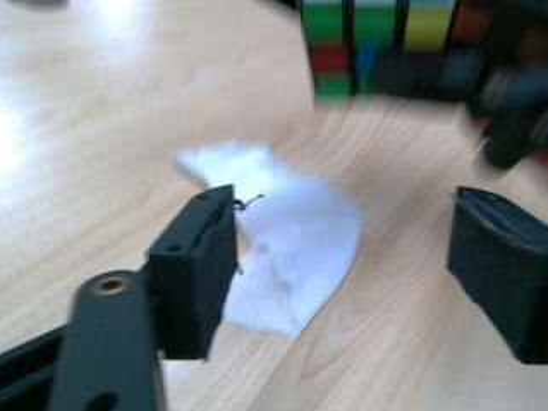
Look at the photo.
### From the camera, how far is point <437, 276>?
0.224 m

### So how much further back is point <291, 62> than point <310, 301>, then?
0.191 m

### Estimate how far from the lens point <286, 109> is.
0.320 m

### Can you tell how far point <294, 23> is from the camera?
0.461 m

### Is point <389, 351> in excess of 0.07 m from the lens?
yep

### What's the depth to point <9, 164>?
0.216 m

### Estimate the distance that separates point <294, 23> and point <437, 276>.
0.367 m

